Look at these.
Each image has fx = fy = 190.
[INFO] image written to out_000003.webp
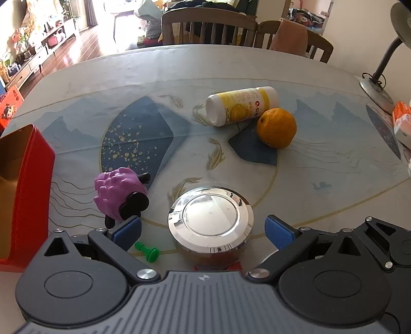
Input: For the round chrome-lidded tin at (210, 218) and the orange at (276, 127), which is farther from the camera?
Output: The orange
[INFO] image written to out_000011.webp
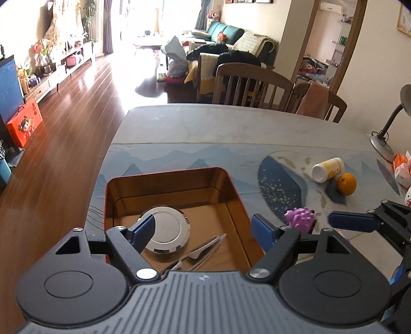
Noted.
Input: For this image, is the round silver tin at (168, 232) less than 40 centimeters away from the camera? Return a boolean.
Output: True
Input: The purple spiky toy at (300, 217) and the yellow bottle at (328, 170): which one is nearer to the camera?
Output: The purple spiky toy
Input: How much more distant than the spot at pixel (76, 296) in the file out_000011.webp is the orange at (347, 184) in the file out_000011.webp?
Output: About 31.2 centimeters
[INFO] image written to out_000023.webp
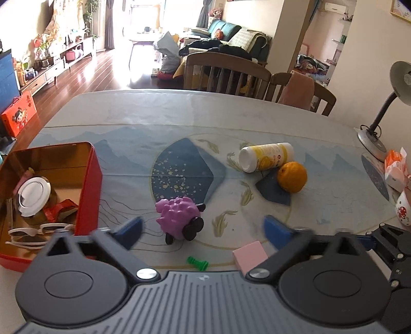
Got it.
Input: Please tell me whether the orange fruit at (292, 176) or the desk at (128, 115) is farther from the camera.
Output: The desk
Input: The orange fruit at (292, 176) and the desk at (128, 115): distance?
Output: About 36.0 centimeters
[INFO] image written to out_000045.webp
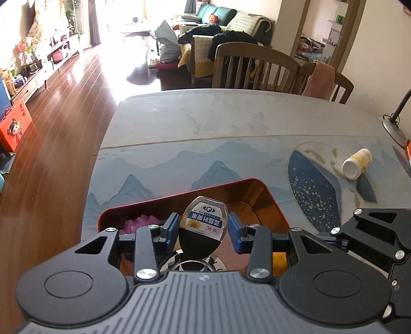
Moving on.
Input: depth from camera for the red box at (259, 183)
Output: About 20.7 centimeters
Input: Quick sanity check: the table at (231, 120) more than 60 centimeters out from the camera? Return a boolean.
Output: False
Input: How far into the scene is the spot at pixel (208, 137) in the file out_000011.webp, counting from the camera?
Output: About 44.8 centimeters
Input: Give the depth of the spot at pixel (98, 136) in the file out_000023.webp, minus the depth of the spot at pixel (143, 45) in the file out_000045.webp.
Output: -215.9 centimeters
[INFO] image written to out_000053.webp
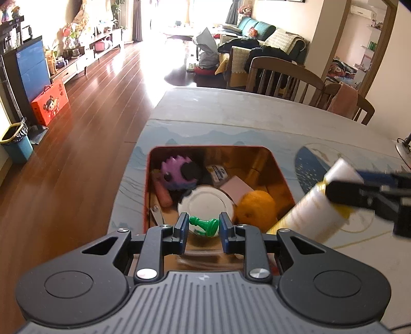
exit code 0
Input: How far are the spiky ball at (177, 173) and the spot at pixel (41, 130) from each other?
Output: About 192.0 centimeters
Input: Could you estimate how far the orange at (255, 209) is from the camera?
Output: About 22.0 centimeters
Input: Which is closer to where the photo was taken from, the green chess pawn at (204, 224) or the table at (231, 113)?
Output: The green chess pawn
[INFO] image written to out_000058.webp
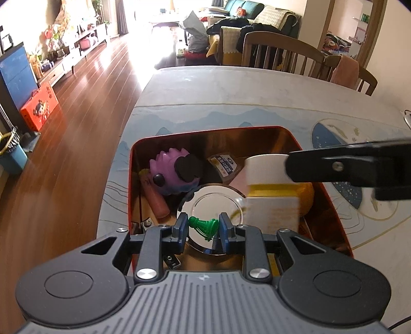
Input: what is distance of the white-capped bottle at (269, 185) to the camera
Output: About 14.0 centimeters
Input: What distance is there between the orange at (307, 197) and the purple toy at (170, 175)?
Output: About 13.3 centimeters
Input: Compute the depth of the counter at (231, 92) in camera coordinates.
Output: About 36.3 centimeters
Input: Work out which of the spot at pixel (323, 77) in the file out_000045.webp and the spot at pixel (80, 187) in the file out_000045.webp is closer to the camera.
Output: The spot at pixel (323, 77) in the file out_000045.webp
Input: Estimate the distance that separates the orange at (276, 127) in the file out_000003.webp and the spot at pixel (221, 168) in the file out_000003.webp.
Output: About 8.5 centimeters
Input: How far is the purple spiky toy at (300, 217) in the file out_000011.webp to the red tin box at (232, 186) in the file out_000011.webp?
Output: About 12.5 centimeters
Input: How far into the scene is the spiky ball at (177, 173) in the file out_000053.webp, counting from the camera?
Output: About 24.2 centimeters
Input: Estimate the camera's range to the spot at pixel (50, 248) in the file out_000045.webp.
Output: About 76.9 centimeters
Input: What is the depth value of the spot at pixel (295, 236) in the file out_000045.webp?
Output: About 8.7 centimeters
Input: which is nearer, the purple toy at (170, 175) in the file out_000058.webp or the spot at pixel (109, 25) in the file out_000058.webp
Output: The purple toy at (170, 175) in the file out_000058.webp
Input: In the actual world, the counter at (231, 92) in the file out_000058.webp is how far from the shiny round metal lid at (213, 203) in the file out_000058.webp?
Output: About 26.5 centimeters
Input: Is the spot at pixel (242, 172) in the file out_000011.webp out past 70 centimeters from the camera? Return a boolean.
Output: False
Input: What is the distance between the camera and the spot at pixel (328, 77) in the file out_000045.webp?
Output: About 82.5 centimeters
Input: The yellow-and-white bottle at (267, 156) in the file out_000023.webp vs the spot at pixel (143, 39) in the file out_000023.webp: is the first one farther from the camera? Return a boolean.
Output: False
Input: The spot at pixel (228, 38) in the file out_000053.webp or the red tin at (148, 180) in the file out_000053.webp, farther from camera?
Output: The spot at pixel (228, 38) in the file out_000053.webp
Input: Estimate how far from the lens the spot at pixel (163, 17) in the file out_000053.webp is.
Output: About 336.4 centimeters
